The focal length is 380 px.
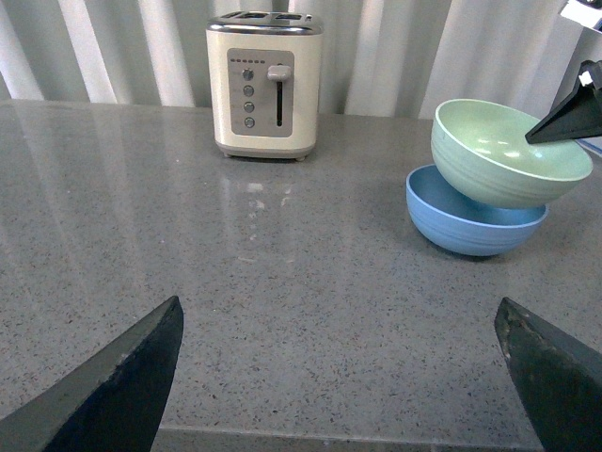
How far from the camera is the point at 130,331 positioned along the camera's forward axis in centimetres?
8.3

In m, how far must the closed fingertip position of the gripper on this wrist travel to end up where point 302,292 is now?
0.22

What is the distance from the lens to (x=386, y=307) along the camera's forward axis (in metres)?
0.31

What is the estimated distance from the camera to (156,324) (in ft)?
0.28

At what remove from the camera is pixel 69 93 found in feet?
2.65

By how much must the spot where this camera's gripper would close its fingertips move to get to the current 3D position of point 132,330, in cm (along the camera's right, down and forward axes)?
(-4.6, 0.1, -1.9)

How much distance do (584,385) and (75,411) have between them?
93 mm

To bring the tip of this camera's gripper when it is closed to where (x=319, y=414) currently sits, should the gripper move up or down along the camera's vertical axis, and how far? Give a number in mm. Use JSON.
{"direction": "down", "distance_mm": 91}

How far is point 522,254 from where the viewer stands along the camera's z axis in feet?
1.25

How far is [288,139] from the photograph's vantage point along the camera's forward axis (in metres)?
0.52

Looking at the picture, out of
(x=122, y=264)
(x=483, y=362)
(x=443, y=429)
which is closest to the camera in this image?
(x=443, y=429)

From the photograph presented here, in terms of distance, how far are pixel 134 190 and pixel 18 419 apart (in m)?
0.45

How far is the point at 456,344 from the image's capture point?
28.0 centimetres

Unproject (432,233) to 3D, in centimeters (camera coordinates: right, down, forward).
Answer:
(12.5, 0.1, 35.7)

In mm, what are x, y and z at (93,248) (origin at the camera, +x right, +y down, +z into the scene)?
(-202, 16, 364)

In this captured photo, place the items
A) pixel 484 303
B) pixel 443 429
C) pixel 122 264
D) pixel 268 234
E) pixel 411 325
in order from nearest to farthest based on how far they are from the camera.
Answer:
pixel 443 429, pixel 411 325, pixel 484 303, pixel 122 264, pixel 268 234

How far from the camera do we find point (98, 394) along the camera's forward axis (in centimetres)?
6.5

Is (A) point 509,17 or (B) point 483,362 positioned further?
(A) point 509,17

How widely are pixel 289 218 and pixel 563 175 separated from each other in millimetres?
274

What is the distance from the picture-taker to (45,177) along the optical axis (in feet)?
1.62

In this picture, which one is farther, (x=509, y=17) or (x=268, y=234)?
(x=509, y=17)

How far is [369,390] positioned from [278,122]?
370mm

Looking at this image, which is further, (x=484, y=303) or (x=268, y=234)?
(x=268, y=234)

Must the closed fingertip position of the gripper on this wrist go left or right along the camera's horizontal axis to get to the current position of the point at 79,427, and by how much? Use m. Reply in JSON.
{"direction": "left", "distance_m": 0.045}

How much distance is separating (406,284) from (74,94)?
826 millimetres

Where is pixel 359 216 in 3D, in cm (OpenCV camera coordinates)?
(6.8, -1.8, 43.5)

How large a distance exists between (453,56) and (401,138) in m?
0.21
